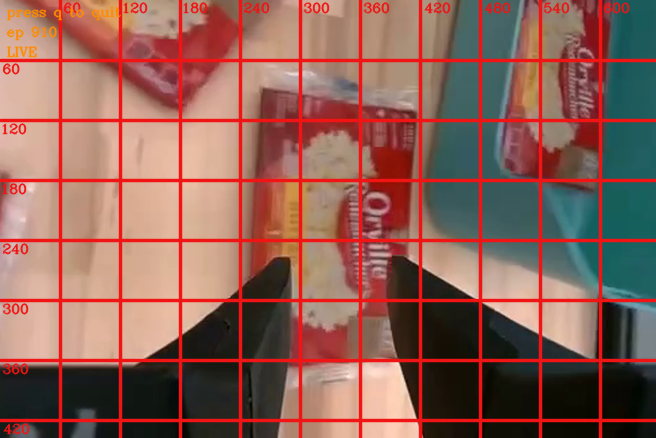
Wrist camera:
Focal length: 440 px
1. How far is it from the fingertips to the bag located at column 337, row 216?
0.15 metres.
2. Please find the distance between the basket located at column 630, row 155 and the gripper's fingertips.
0.33 metres.
